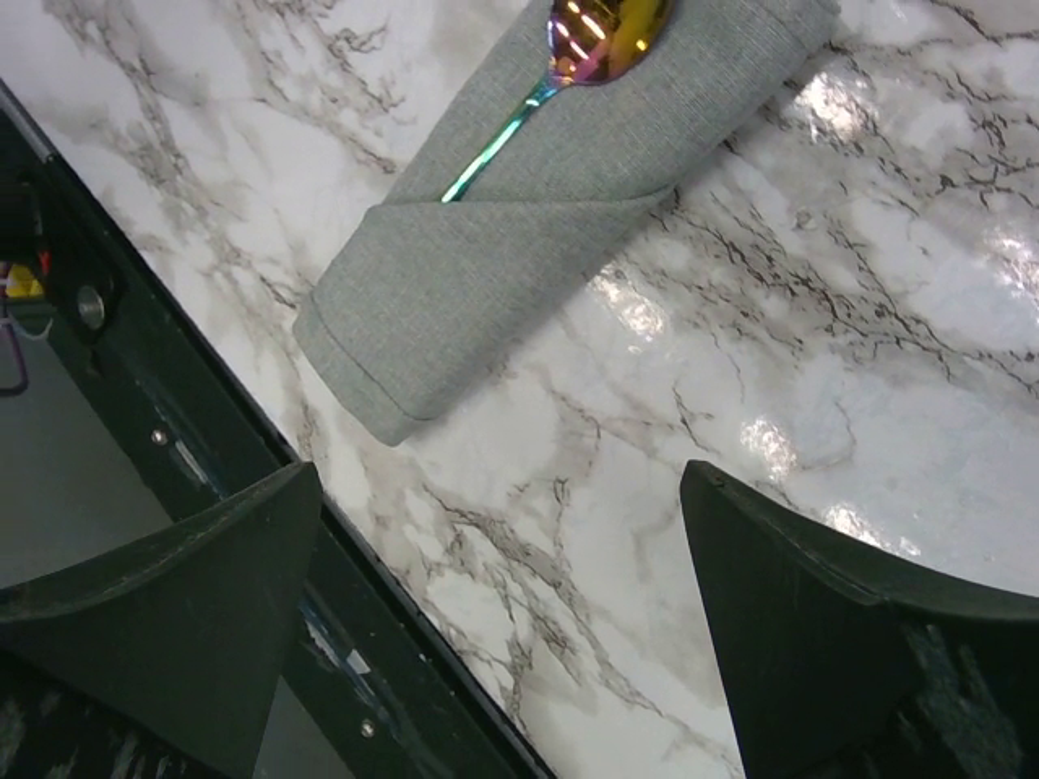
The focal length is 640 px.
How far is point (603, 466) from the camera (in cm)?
28.1
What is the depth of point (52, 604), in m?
0.071
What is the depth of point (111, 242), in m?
0.425
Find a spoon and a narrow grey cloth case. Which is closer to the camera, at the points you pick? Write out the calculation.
Spoon: pixel (601, 39), depth ≈ 21.3 cm
Narrow grey cloth case: pixel (434, 283), depth ≈ 27.2 cm
Compare the depths: 21.3 < 27.2
Closer to the camera: spoon
